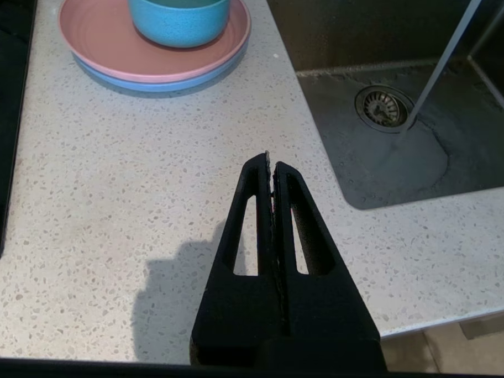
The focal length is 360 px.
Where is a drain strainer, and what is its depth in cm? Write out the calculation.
Pixel: (383, 105)
Opposite edges: (355, 105), (410, 112)
Apparent size = sqrt((410 - 355)^2 + (112 - 105)^2) = 55 px
Physical size ≈ 9.8 cm
Distance from the camera = focal length * physical size / apparent size = 360 * 9.8 / 55 = 64.1 cm
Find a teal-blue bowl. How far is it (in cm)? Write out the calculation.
Pixel: (199, 11)
Opposite edges: (130, 14), (228, 14)
Apparent size = 228 - 130 = 98 px
Physical size ≈ 9.4 cm
Distance from the camera = focal length * physical size / apparent size = 360 * 9.4 / 98 = 34.5 cm
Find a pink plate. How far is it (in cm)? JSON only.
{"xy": [105, 41], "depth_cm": 35.8}
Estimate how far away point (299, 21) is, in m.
0.601
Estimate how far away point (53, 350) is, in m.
0.219
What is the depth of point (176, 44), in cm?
35.5
